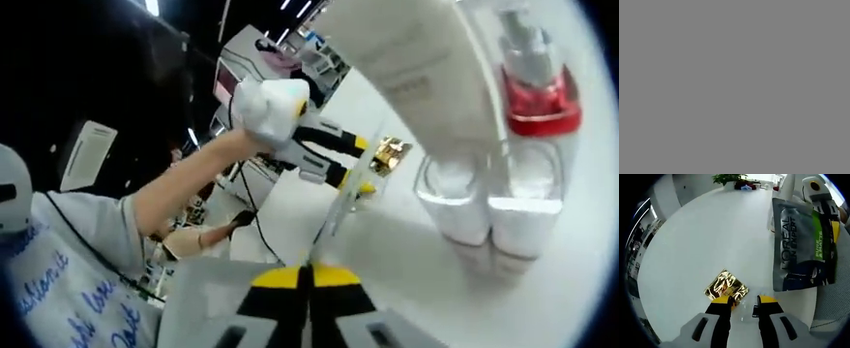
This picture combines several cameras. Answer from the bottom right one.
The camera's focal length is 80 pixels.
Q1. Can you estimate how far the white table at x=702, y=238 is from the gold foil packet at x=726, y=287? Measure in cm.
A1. 15.4 cm

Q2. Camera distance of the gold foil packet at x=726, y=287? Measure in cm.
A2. 13.2 cm

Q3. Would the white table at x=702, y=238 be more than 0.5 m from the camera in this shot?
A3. no

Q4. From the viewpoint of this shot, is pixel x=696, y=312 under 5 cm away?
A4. no

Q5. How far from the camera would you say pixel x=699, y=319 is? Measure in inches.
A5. 2.0 in

